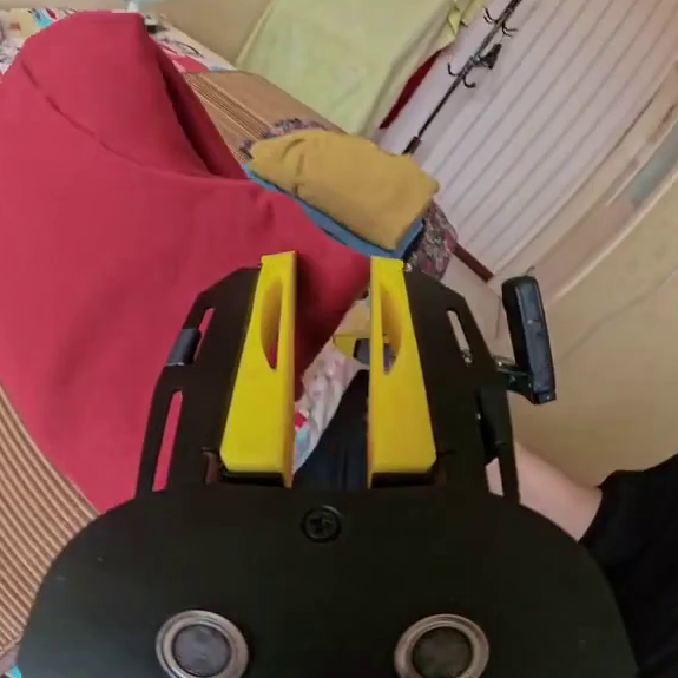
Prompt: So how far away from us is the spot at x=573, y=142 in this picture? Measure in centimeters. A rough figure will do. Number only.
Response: 153

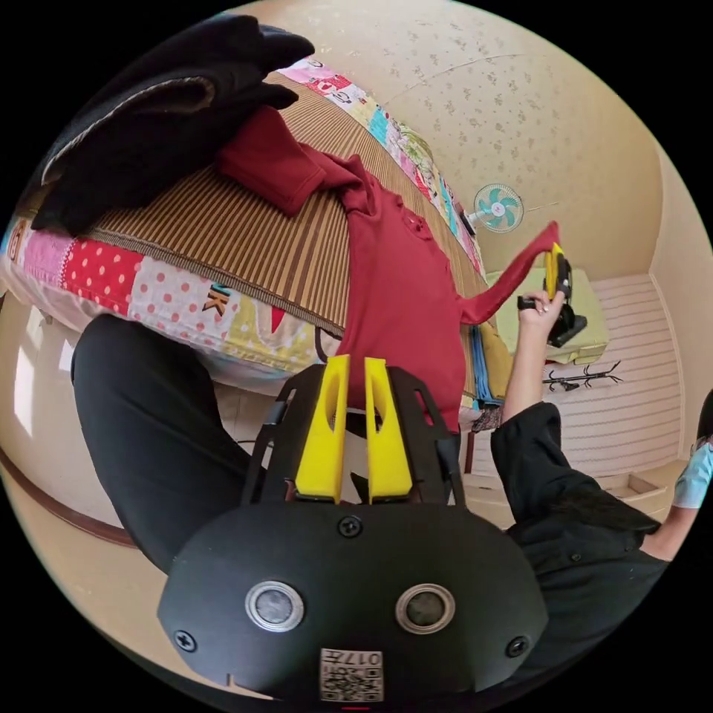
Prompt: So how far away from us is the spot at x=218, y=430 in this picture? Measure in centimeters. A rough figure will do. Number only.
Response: 21

